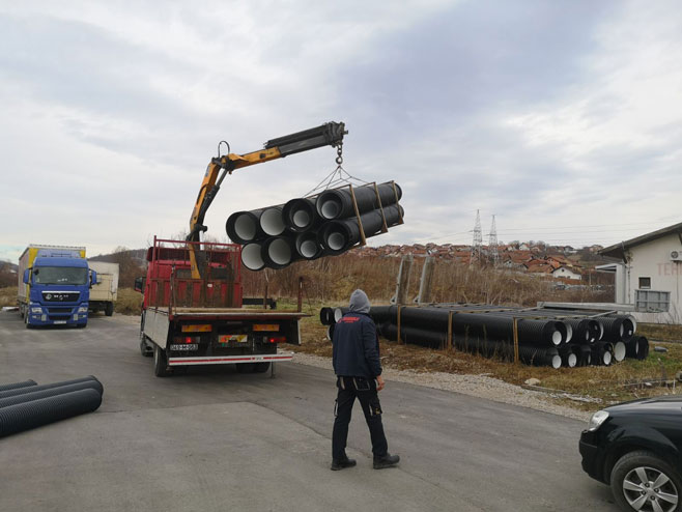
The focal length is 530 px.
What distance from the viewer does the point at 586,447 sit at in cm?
455

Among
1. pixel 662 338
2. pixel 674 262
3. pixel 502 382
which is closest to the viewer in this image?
pixel 502 382

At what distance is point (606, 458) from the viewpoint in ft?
14.4

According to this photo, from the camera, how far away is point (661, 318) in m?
22.8

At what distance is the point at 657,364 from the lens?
12844mm

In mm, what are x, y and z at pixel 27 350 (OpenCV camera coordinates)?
(-8683, 2626, 14555)

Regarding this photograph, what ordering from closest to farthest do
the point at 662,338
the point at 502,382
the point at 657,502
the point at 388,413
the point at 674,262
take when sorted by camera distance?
1. the point at 657,502
2. the point at 388,413
3. the point at 502,382
4. the point at 662,338
5. the point at 674,262

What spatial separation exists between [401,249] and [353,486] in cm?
5823

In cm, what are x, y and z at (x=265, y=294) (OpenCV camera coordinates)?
(-166, 86, 1160)

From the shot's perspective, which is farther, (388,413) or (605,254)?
(605,254)

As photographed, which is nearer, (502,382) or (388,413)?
(388,413)

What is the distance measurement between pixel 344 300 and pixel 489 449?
1202 inches

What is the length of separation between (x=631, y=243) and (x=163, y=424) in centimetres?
2352

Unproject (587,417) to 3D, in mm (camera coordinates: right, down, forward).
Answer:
(3588, 2349, 7660)

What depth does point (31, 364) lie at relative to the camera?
11906 millimetres

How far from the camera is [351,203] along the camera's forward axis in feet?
30.5

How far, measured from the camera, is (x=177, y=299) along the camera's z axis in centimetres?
1148

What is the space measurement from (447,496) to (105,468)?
322 cm

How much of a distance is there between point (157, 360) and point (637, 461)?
28.9ft

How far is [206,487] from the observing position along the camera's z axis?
15.1 ft

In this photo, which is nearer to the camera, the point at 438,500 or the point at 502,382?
the point at 438,500

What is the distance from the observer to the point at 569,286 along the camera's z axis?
5034 cm

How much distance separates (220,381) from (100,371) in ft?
9.32
